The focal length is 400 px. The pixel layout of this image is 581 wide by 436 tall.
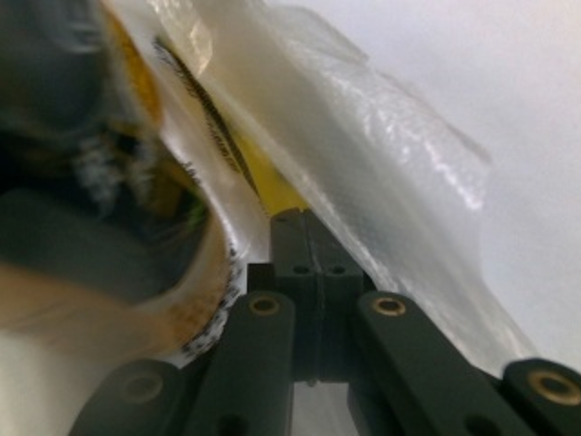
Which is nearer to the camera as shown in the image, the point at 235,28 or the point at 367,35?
the point at 235,28

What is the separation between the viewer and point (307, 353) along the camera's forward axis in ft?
0.260

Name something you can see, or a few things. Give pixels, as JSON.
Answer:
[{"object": "film", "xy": [354, 137]}]

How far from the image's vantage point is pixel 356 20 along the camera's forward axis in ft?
0.550

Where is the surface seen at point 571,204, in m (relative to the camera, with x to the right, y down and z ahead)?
(0.094, -0.005, 0.138)

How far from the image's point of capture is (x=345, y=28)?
0.166 meters

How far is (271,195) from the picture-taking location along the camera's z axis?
0.119 metres

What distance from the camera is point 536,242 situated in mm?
134

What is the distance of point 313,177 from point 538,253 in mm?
78

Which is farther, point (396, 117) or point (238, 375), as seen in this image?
point (396, 117)

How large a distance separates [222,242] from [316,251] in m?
0.032

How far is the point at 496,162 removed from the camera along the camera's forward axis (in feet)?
0.472

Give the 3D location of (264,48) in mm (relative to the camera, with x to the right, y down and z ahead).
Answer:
(-9, -54, 126)

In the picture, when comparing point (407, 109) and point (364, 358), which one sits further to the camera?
point (407, 109)

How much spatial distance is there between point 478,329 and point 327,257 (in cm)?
4.9

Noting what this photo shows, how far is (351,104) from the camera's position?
122 millimetres

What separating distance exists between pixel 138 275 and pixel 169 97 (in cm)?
5.6

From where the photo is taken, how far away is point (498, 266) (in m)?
0.128
